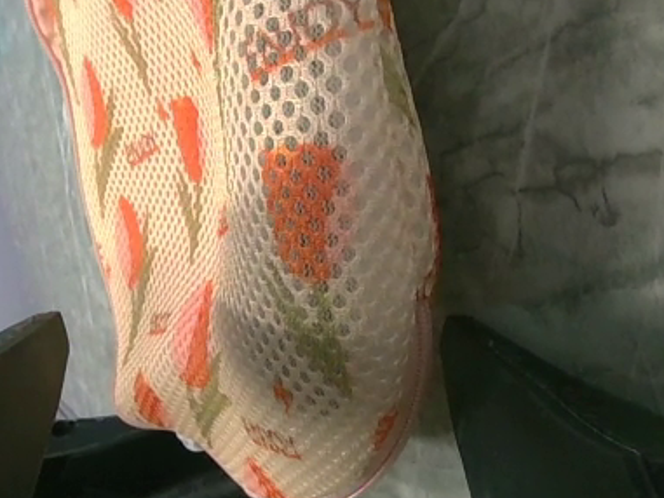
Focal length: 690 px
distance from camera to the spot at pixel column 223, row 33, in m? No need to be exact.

Its depth is about 0.11 meters.

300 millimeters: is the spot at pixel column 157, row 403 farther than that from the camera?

No.

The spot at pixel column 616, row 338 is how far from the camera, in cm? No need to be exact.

That's 12 centimeters.

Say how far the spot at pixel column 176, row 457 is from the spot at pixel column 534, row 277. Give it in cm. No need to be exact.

That's roughly 14 centimeters.

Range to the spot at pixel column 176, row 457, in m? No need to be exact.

0.22 meters.

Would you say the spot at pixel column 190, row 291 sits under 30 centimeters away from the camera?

Yes.

